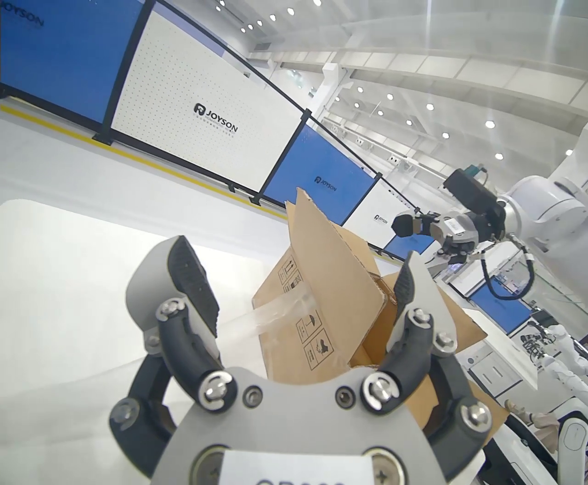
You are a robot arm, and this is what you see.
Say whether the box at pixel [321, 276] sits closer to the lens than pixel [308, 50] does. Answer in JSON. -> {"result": true}
